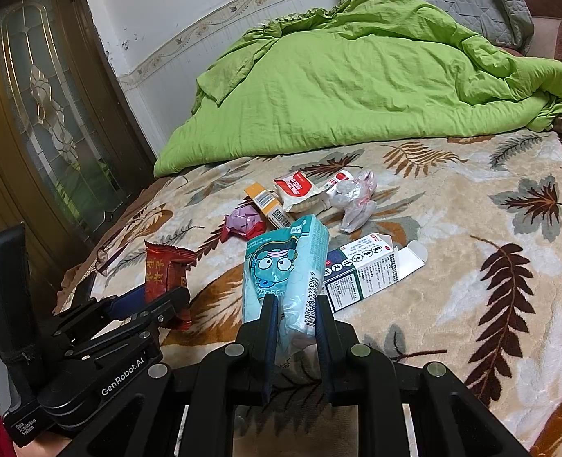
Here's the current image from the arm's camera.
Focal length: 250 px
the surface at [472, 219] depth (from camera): 225 millimetres
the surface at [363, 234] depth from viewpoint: 281 millimetres
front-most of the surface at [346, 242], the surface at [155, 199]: the surface at [346, 242]
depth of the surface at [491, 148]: 326 millimetres
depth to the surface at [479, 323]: 139 millimetres
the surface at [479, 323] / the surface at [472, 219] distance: 137 millimetres
